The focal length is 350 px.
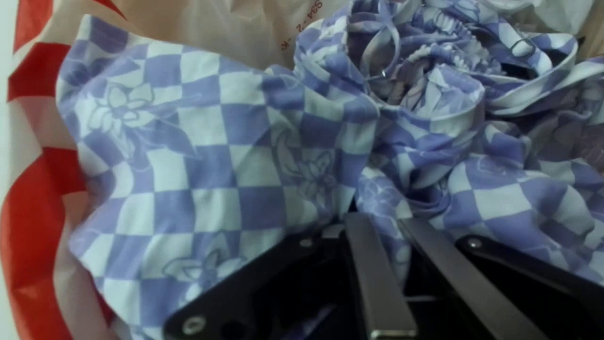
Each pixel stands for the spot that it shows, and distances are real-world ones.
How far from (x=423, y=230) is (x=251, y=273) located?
0.056 meters

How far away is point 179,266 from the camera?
4.03 inches

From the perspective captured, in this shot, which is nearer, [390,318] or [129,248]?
[390,318]

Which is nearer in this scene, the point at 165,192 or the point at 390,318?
the point at 390,318

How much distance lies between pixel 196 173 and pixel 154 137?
18 mm

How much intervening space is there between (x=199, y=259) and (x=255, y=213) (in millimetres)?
21

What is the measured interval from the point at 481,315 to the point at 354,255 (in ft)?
0.112

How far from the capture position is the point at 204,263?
0.104 metres

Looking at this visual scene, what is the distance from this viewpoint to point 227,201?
105mm

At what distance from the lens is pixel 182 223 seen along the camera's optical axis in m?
0.102

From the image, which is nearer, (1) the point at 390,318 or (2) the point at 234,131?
(1) the point at 390,318

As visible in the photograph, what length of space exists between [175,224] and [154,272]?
15mm

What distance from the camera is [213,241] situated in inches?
4.10

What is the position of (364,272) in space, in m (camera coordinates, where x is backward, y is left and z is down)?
(-0.090, -0.016, 0.026)

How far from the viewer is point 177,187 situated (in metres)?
0.103

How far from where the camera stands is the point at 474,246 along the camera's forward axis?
10.6cm

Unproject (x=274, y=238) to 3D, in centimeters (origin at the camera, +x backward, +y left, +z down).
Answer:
(-11.1, 0.9, 2.2)

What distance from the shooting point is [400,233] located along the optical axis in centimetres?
11.9

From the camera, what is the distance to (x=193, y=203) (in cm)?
10.3

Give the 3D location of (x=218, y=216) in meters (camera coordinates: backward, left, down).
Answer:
(-0.104, 0.025, 0.013)
